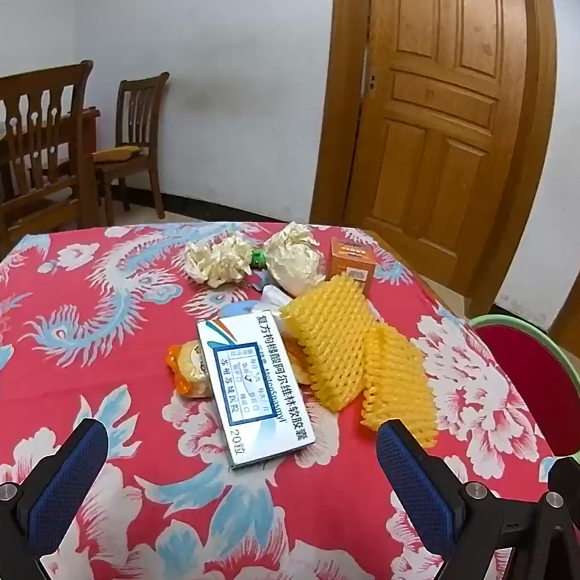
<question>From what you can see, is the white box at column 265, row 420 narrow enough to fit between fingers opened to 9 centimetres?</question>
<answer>Yes.</answer>
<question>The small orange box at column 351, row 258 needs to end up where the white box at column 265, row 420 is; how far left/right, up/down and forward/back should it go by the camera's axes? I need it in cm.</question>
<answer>9.2 to the left, 11.9 down and 12.0 back</answer>
